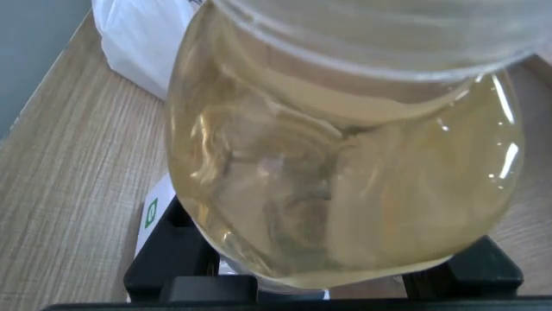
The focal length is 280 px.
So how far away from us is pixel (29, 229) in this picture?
The camera is 158 millimetres from pixel (29, 229).
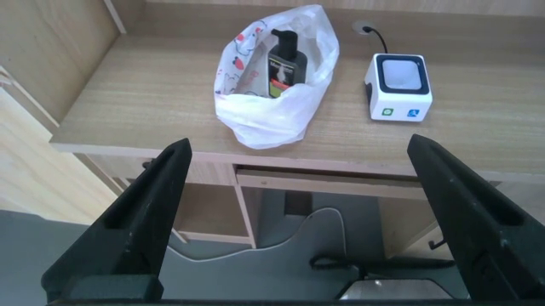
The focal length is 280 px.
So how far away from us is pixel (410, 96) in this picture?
The camera is 476 millimetres from pixel (410, 96).
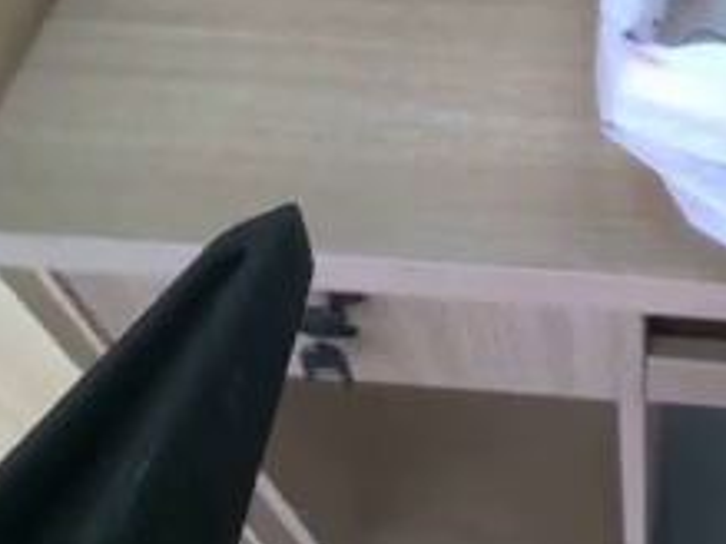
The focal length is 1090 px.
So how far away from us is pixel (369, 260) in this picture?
The camera is 493 millimetres from pixel (369, 260).
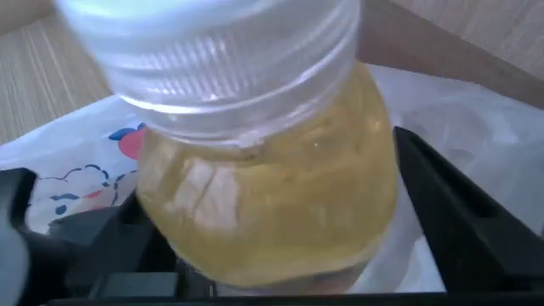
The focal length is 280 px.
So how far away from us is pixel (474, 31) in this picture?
The camera is 256 millimetres from pixel (474, 31).
